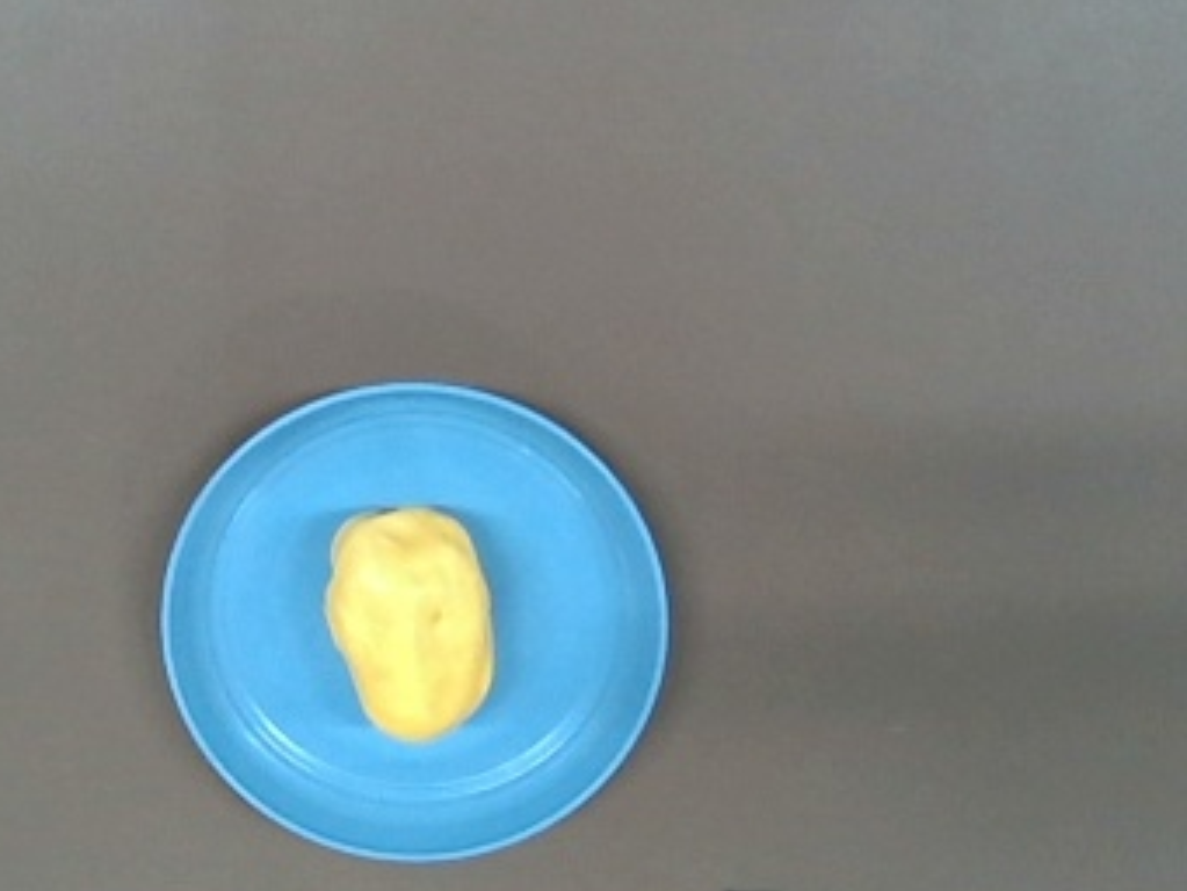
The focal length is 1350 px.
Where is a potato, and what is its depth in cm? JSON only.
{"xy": [415, 617], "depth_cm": 49.3}
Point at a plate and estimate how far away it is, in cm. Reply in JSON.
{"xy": [576, 708], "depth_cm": 54.6}
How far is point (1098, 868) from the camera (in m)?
0.566
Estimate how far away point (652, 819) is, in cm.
56.6
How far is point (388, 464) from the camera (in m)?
0.529
